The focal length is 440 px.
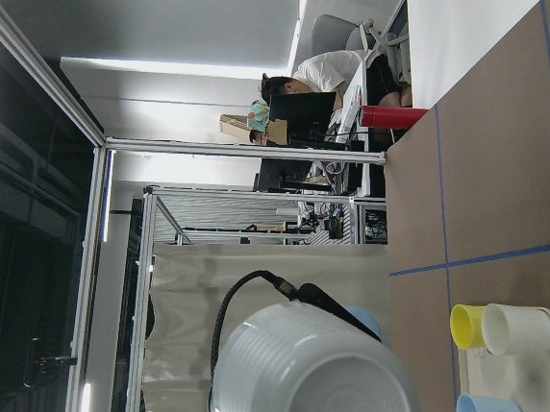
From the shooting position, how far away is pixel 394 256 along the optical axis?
135.4 centimetres

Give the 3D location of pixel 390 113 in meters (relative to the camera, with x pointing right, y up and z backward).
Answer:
(0.347, 0.277, -1.322)

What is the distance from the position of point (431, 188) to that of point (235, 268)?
1.070 meters

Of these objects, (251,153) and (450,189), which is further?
(251,153)

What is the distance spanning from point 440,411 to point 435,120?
2.266 ft

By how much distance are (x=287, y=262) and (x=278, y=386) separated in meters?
1.736

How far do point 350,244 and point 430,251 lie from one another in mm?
913

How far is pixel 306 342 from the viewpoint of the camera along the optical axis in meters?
0.260

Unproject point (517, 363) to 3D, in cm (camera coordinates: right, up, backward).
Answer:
(40.8, -26.5, -74.3)

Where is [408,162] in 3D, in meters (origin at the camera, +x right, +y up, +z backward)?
(0.383, 0.124, -1.270)

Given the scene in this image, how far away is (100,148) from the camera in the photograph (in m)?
1.375

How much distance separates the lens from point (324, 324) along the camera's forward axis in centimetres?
28.1

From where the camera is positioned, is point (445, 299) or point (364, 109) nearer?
point (445, 299)

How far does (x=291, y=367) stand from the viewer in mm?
249

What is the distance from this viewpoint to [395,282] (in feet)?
4.414

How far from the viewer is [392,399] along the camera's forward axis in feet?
0.841

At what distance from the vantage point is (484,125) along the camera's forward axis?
875mm

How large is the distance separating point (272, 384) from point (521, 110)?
2.330 feet

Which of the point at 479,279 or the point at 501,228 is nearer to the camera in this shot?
the point at 501,228

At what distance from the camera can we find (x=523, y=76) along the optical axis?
750 millimetres

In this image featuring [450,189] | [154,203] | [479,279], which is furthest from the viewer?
[154,203]

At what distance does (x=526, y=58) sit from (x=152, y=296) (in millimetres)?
1631

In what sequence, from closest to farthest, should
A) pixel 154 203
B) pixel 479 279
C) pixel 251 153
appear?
pixel 479 279
pixel 251 153
pixel 154 203
